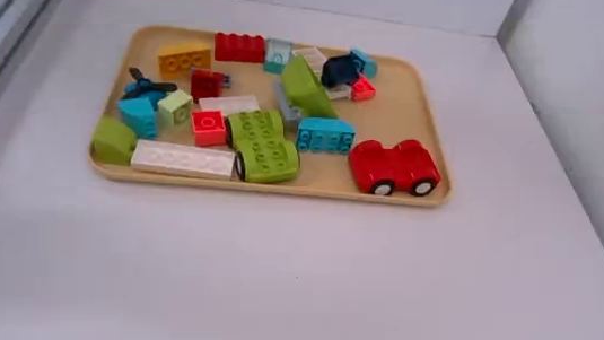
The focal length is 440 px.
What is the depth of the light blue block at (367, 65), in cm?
59.1
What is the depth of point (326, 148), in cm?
49.1
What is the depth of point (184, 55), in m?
0.52
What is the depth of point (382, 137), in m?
0.53
